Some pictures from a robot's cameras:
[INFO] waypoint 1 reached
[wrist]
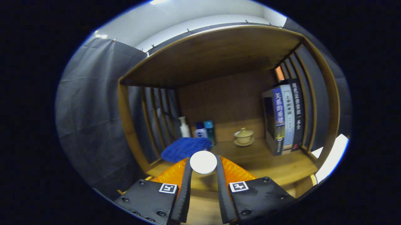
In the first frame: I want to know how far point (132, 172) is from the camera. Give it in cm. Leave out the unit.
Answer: 63
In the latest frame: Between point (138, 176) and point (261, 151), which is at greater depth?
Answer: point (138, 176)
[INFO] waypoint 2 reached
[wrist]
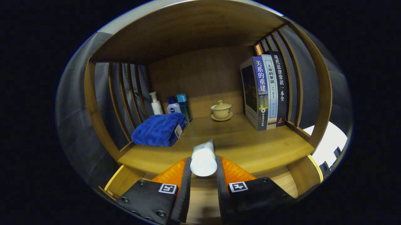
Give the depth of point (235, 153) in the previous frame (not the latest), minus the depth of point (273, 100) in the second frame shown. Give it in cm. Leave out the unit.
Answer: 12
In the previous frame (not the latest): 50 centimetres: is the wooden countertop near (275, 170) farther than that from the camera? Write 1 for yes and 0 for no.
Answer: 0
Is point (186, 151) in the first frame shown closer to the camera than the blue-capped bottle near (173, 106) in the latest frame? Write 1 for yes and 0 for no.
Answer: 1
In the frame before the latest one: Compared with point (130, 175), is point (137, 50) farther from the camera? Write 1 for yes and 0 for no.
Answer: 1
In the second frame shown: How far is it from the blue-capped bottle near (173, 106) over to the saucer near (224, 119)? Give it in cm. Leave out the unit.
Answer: 28
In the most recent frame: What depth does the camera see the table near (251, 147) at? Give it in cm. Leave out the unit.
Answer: 28
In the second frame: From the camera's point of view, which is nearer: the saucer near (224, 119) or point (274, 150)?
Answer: point (274, 150)
